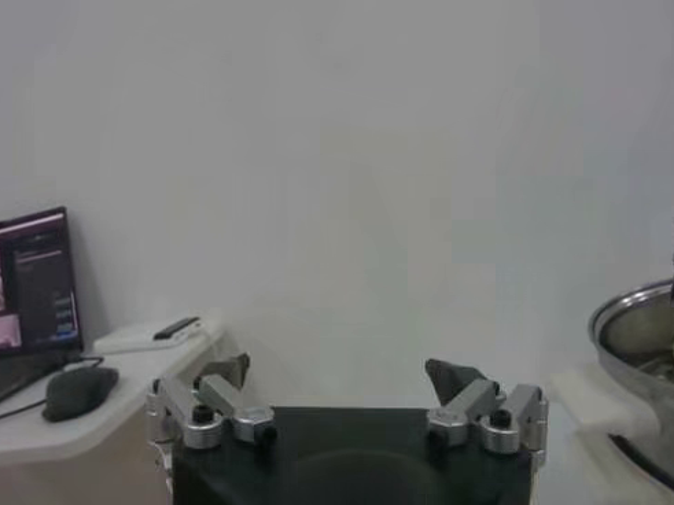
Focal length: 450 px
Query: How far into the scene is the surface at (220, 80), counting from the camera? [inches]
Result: 28 inches.
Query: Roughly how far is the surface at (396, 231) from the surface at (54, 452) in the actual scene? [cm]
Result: 50 centimetres.
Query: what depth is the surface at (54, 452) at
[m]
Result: 0.42 metres.
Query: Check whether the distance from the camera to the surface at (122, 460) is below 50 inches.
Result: Yes.
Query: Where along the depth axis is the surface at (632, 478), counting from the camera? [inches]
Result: 13 inches.
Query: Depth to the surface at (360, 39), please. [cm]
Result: 66 centimetres.
